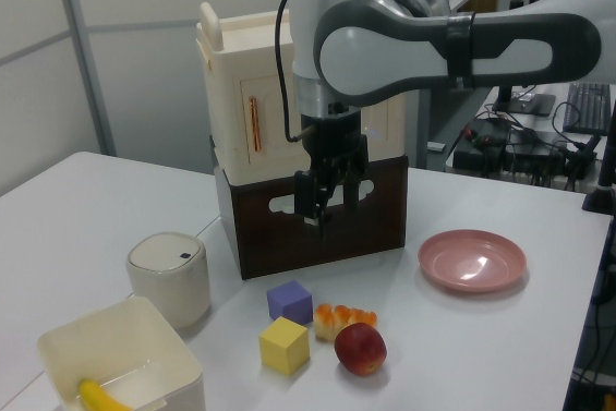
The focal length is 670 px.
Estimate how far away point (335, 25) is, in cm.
63.6
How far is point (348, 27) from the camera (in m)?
0.627
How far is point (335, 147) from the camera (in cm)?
81.6
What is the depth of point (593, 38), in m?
0.559
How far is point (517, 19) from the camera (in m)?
0.574
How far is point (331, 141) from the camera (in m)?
0.811
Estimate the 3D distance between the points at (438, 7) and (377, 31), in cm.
12.2
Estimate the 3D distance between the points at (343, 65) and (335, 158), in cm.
21.9
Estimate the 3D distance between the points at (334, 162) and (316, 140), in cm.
4.7
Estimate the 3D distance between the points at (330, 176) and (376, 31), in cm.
25.9
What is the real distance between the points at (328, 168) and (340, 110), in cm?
8.5
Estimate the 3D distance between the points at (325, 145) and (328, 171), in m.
0.040
